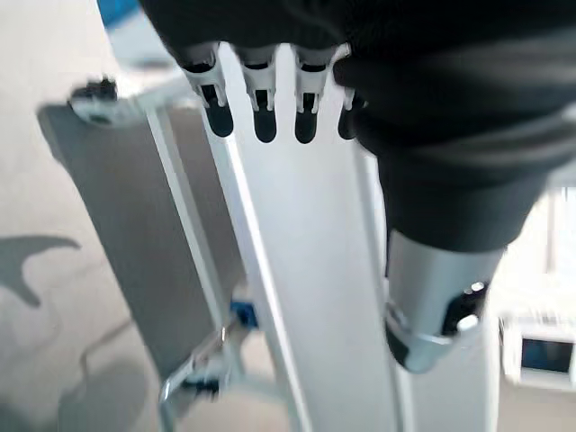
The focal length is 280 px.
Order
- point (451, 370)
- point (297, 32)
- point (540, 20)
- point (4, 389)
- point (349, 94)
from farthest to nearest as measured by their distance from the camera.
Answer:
point (4, 389), point (451, 370), point (349, 94), point (297, 32), point (540, 20)

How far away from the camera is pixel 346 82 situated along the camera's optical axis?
0.197 ft

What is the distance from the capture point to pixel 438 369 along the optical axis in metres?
0.235

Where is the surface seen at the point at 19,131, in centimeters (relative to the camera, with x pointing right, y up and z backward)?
(-45.7, 16.6, -46.5)

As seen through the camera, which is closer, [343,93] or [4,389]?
[343,93]

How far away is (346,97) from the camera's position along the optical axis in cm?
14.8

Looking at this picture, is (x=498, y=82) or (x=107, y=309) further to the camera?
(x=107, y=309)

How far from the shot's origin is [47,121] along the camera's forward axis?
1.632 feet

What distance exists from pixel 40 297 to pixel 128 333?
17.6 centimetres

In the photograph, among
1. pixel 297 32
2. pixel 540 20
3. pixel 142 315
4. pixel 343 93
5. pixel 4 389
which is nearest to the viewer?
pixel 540 20

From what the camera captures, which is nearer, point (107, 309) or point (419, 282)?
point (419, 282)

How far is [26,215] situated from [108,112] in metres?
0.233

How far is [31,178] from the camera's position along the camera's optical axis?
48.4 centimetres

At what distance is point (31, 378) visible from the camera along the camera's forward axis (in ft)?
1.613

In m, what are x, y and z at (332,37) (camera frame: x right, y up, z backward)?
(0.008, 0.042, -0.062)

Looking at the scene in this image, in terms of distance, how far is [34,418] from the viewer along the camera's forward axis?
493 mm

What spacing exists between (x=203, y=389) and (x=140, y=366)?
0.147m

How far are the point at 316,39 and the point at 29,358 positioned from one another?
0.686 m

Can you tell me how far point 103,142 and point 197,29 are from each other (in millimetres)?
639

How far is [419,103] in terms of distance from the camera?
1.93 inches

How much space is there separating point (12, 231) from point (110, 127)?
259 mm

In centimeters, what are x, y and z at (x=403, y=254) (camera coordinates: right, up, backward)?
(2.7, -0.6, -7.0)

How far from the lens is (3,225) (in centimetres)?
45.8
